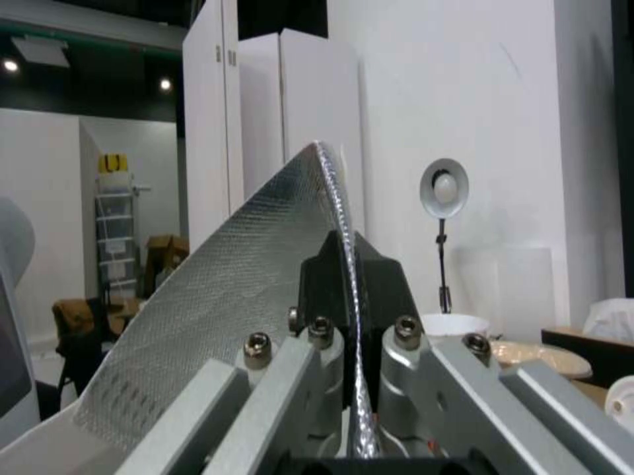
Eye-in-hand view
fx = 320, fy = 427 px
Operator: the depth at pixel x=466, y=284?
[A] 199.6 cm
[B] 110.9 cm
Robot: [B] 110.9 cm
Operator: Which is nearest the camera out of pixel x=471, y=280 and pixel x=270, y=155?
[A] pixel x=471, y=280
[B] pixel x=270, y=155
Robot: [A] pixel x=471, y=280
Operator: From pixel x=391, y=181, how far is pixel x=506, y=187?
[A] 54.3 cm
[B] 77.0 cm
[C] 38.3 cm
Robot: [A] 54.3 cm
Operator: pixel x=549, y=111 further than 200 cm from cam
[A] Yes
[B] No
Robot: [B] No
Operator: Give me the range from the camera to pixel x=227, y=91.
[A] 116.3 cm
[B] 178.6 cm
[C] 274.5 cm
[D] 421.8 cm
Robot: [A] 116.3 cm
Operator: Tell me: pixel x=391, y=181 or pixel x=506, y=187, which is nearer the camera?
[A] pixel x=506, y=187
[B] pixel x=391, y=181
Robot: [A] pixel x=506, y=187
